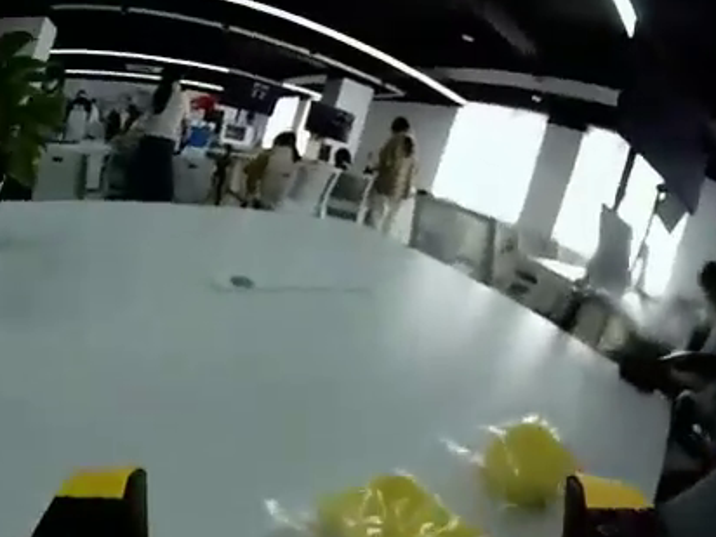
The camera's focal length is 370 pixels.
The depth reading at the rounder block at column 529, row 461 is 25.9 cm.
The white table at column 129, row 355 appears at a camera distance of 29.3 cm.
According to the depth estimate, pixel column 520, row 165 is 407.6 cm from the camera.
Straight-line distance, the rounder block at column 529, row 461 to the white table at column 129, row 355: 37.5 cm.
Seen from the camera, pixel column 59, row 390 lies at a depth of 21.7 cm.
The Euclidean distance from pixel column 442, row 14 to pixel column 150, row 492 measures 380.0 cm.
